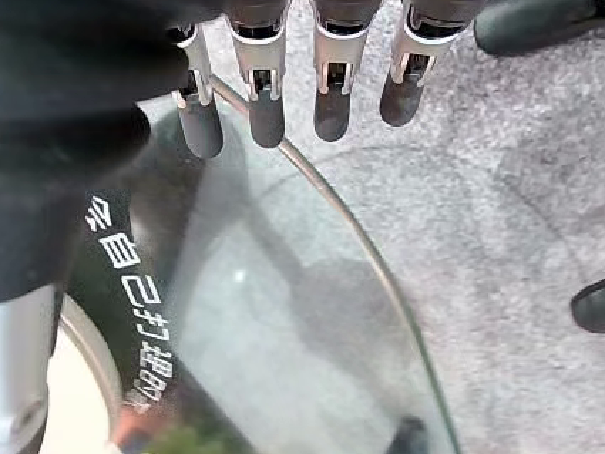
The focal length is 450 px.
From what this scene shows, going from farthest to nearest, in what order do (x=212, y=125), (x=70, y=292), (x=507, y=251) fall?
(x=507, y=251) > (x=70, y=292) > (x=212, y=125)

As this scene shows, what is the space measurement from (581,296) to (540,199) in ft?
0.445

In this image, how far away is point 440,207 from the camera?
1.960 ft

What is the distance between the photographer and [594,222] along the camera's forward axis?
547 mm

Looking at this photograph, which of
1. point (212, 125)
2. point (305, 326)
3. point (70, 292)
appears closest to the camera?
point (212, 125)

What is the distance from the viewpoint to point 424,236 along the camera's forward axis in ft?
2.036

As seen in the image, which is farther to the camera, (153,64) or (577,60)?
(577,60)

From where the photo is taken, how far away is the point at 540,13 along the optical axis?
457 millimetres

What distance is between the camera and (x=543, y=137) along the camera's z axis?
0.530 meters

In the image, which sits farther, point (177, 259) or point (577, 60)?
point (577, 60)

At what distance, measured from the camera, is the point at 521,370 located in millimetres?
652

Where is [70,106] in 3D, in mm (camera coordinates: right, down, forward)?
(-23, -12, 46)

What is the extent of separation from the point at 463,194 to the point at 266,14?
520 millimetres

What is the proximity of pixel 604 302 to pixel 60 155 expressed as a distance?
64.5cm

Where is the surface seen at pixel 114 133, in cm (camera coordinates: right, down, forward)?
(-2.3, -1.1, 5.4)

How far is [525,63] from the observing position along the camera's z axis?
0.509 metres

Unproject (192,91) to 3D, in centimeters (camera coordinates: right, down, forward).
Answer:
(-3.2, -3.9, 13.1)

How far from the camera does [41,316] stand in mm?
57

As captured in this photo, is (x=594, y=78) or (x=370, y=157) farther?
(x=370, y=157)

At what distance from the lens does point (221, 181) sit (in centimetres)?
22.6

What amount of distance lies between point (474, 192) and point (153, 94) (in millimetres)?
571

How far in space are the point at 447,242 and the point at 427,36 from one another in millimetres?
528
